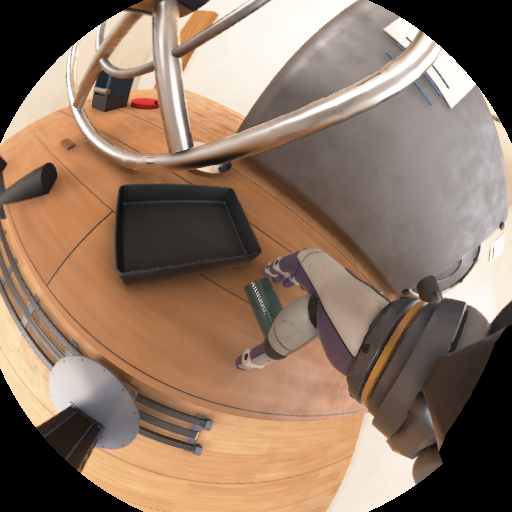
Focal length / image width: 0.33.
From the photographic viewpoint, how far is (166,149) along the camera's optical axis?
0.872ft

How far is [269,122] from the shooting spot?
0.389ft

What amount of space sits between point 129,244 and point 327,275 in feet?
0.65

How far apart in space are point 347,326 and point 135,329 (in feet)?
0.57

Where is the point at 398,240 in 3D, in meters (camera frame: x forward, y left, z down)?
(0.369, -0.419, -0.046)

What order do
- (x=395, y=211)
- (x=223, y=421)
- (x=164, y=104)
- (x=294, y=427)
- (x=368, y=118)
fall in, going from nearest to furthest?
(x=164, y=104) < (x=368, y=118) < (x=395, y=211) < (x=223, y=421) < (x=294, y=427)

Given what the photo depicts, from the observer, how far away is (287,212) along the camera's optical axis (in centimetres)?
37.0

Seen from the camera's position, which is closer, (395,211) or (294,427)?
(395,211)

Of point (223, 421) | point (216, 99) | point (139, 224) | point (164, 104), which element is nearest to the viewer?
point (164, 104)

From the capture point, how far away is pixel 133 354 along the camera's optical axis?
4.35 inches

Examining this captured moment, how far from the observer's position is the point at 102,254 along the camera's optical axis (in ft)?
0.44

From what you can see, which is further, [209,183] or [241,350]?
[209,183]

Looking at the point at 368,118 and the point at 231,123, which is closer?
the point at 368,118

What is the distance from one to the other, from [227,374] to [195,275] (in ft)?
0.39

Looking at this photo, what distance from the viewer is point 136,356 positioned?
0.365ft

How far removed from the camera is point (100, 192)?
0.15 metres

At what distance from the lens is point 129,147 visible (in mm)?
216

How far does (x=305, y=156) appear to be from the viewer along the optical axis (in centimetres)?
31.7

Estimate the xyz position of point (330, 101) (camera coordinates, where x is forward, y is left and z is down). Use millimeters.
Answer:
(86, -60, -125)

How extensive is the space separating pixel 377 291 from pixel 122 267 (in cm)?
21.5

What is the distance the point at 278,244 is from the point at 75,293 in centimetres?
30.6

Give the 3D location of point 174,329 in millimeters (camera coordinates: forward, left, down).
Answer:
(147, 83, 75)

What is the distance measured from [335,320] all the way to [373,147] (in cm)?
38.0
